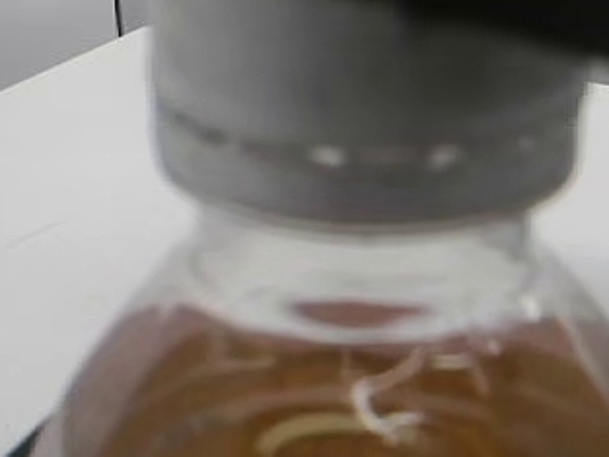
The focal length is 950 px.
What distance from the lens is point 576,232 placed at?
17.73 inches

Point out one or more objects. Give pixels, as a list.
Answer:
- cap (351, 123)

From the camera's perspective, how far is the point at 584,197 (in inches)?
18.98

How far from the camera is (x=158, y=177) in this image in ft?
1.634

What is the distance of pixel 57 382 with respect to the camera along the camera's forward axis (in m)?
0.351

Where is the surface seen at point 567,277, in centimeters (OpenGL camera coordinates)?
(11.2, -2.1, -40.6)

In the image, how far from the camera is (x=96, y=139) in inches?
21.33

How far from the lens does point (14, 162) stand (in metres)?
0.514

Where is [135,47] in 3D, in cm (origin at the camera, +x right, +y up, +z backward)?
(-11.9, 12.8, -67.6)

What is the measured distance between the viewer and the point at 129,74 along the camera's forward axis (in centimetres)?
62.9

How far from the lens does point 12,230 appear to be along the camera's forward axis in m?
0.450
